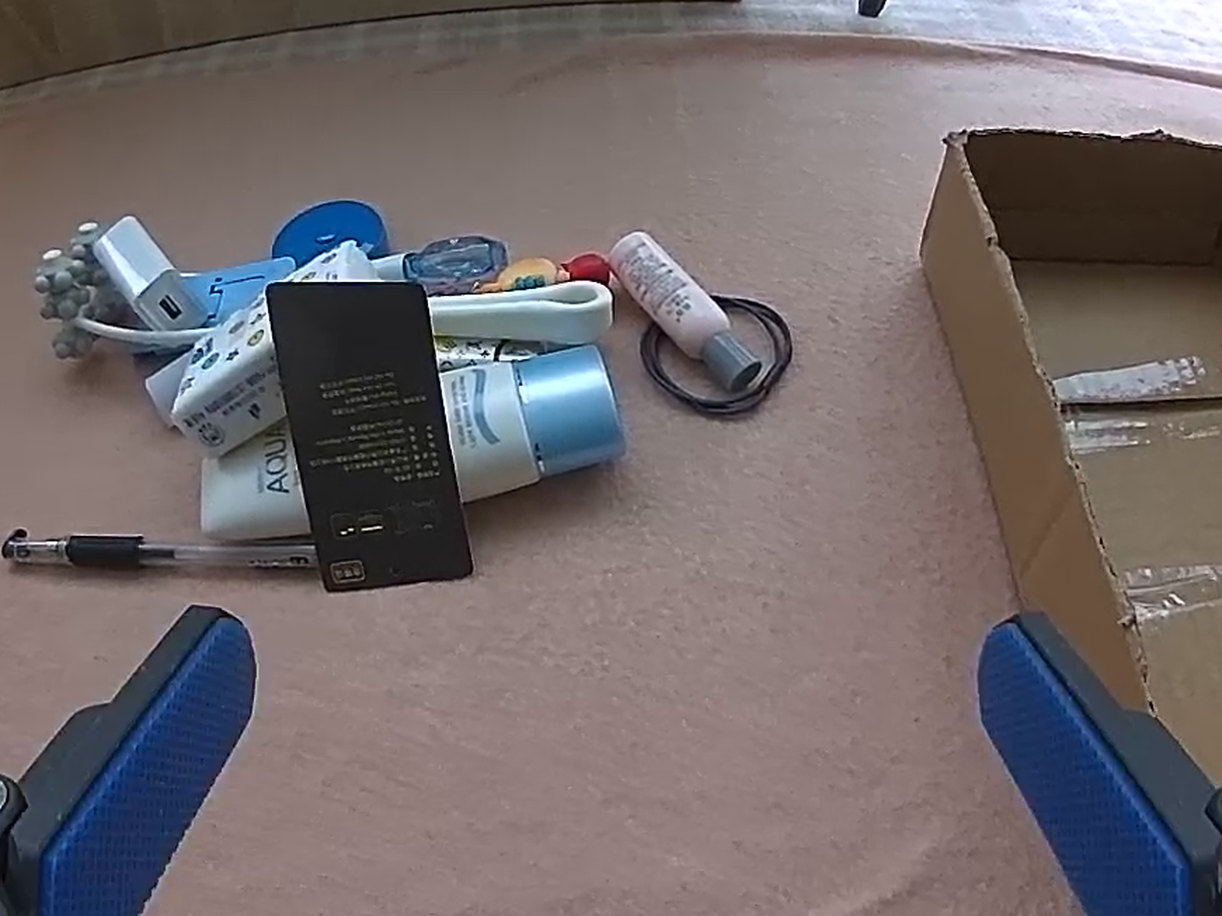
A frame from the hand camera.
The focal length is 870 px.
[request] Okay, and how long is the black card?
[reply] 0.094 m
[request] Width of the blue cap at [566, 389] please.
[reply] 0.029 m
